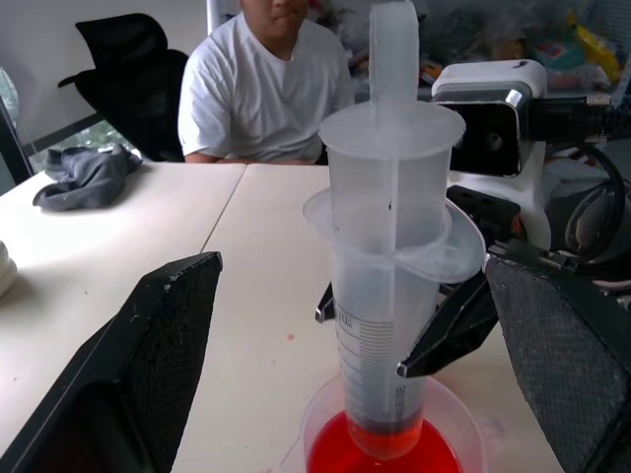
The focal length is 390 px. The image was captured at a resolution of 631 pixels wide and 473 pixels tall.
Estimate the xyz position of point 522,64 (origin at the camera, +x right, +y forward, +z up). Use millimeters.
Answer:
(88, 161, 75)

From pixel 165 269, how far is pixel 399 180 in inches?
2.41

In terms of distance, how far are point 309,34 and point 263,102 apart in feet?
0.731

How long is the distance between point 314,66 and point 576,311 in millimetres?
1079

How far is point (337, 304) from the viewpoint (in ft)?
0.460

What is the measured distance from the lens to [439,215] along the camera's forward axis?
0.113 meters

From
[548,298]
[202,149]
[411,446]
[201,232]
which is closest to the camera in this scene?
[548,298]

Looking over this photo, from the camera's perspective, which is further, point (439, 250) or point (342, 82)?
point (342, 82)

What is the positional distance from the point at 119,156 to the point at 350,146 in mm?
695

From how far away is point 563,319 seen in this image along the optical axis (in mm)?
69

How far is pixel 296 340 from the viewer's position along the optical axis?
1.268ft

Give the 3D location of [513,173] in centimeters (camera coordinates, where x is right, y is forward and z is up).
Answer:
(8.8, 17.1, 3.0)

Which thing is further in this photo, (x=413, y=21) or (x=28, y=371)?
(x=28, y=371)

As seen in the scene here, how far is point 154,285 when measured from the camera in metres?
0.075

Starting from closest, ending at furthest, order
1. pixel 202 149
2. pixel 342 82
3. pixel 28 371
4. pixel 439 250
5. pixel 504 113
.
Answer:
pixel 439 250
pixel 504 113
pixel 28 371
pixel 202 149
pixel 342 82

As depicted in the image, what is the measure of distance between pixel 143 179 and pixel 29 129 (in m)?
0.527

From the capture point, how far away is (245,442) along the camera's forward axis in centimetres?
30.0

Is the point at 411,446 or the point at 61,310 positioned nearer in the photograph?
the point at 411,446

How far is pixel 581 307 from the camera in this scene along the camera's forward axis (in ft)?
0.217

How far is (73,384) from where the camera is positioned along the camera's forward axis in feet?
0.187

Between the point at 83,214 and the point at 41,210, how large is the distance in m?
0.073

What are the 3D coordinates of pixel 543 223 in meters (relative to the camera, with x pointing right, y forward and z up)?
(0.111, 0.186, 0.009)

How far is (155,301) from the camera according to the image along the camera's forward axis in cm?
7.0
